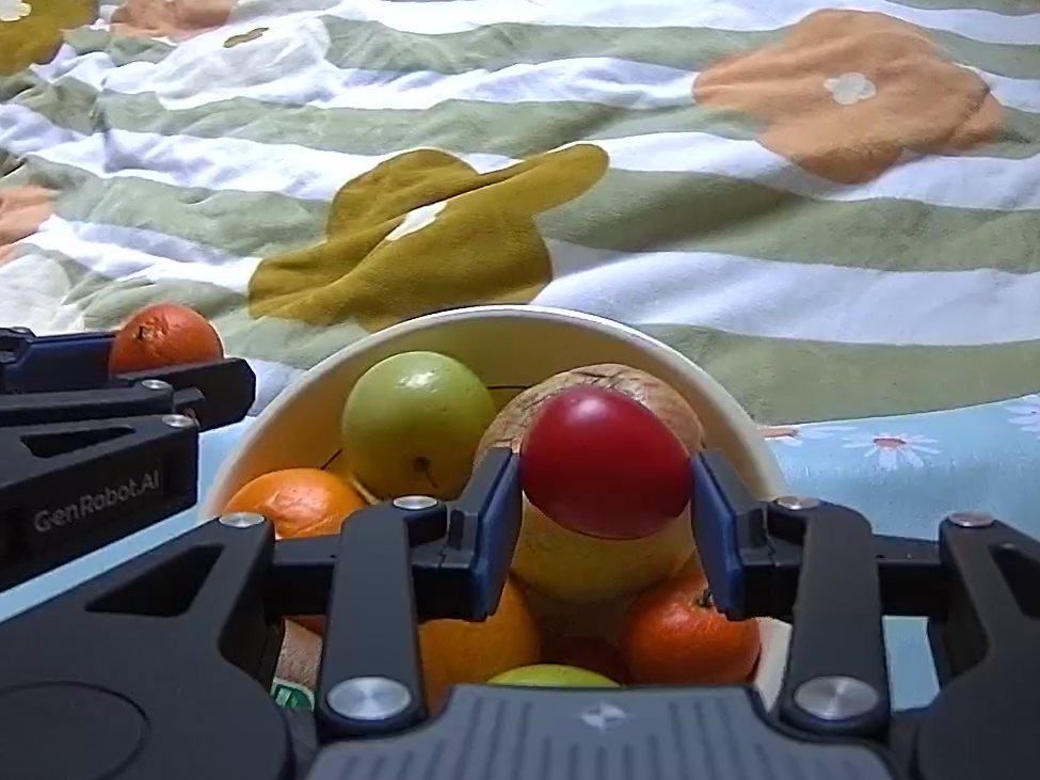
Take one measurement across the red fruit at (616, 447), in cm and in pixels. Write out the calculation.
Real span ≈ 2.6 cm
Opposite edges: (576, 530), (639, 403)
Span in the image = sqrt((639 - 576)^2 + (530 - 403)^2) = 142 px
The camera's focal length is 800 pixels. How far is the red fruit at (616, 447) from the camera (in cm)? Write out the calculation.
Distance = focal length * real span / span in the image = 800 * 2.6 / 142 = 14.6 cm
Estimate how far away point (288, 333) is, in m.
0.56
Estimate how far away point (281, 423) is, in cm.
27.5
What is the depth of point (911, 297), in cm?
55.3
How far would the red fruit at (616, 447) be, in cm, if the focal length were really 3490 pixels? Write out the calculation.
Distance = focal length * real span / span in the image = 3490 * 2.6 / 142 = 63.9 cm
